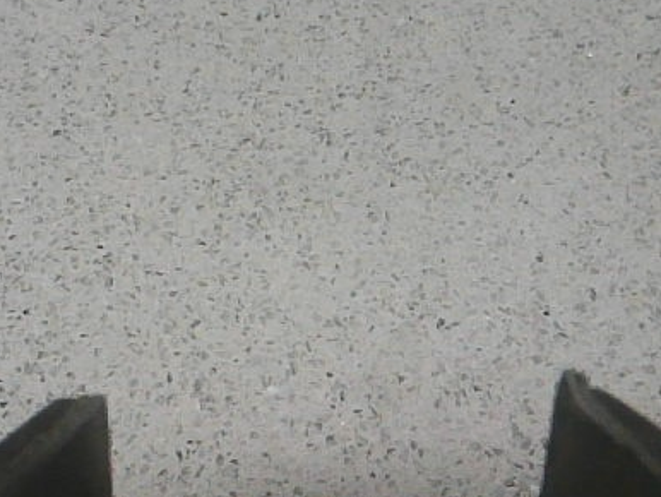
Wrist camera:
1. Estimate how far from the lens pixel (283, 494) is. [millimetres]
238 mm.
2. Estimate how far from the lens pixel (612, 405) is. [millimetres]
104 mm.
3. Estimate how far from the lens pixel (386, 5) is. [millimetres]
329 mm.
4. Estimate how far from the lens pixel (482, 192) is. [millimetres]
287 mm.
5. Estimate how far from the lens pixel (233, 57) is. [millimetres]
316 mm.
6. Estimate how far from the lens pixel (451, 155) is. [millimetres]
294 mm.
